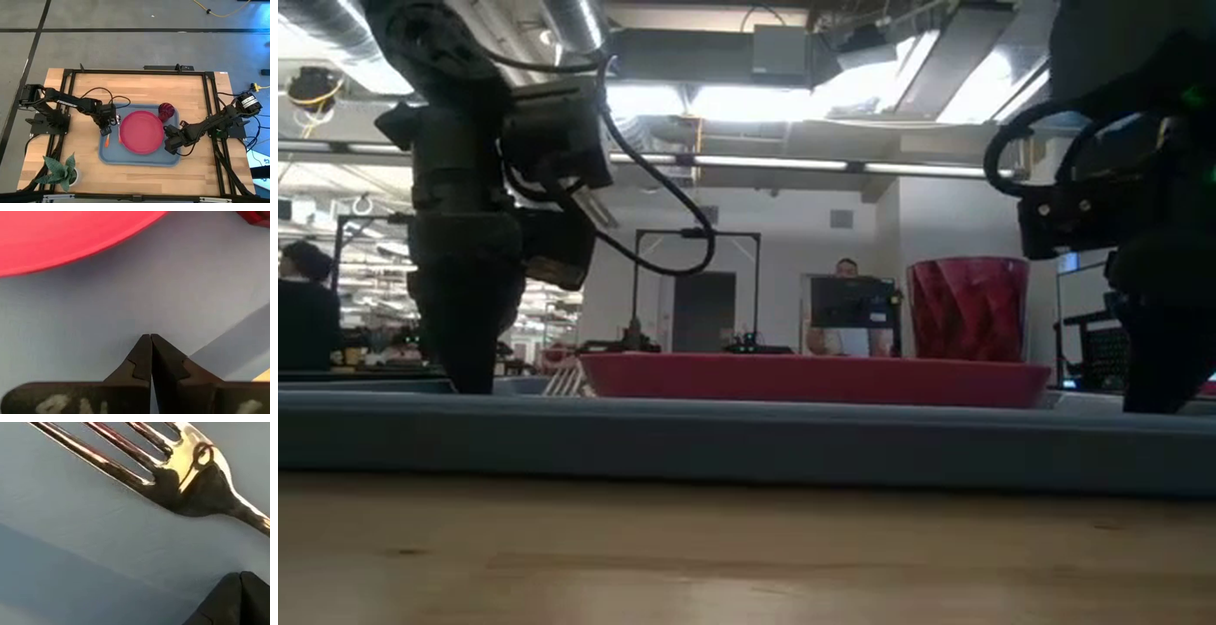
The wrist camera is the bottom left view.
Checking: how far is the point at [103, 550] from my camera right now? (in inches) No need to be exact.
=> approximately 4 inches
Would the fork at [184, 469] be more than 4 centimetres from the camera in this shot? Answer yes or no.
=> yes
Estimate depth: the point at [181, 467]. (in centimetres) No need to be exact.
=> approximately 9 centimetres
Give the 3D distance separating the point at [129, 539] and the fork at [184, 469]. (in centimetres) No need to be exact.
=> approximately 3 centimetres
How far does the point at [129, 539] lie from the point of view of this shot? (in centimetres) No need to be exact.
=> approximately 10 centimetres
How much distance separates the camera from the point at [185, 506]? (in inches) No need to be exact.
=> approximately 4 inches
